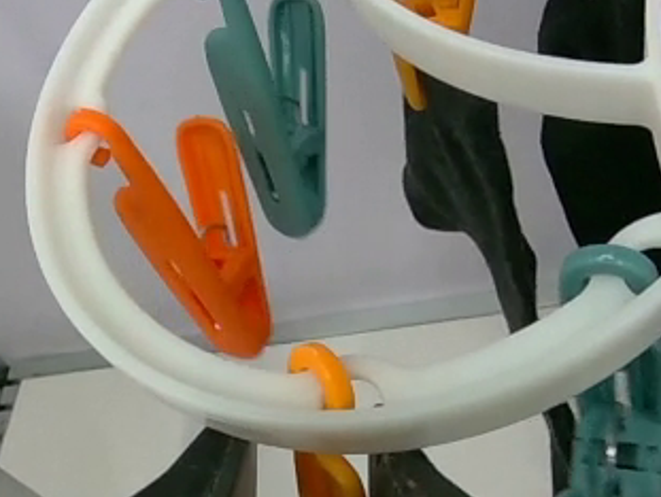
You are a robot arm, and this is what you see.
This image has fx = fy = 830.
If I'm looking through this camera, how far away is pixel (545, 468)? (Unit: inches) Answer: 22.8 inches.
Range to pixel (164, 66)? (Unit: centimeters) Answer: 55.0 centimeters.
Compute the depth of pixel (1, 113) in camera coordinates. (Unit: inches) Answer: 23.1 inches.
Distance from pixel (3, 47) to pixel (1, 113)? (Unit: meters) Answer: 0.059 meters.
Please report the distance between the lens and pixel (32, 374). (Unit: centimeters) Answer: 81.5 centimeters.
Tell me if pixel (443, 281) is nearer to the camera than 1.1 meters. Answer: Yes.
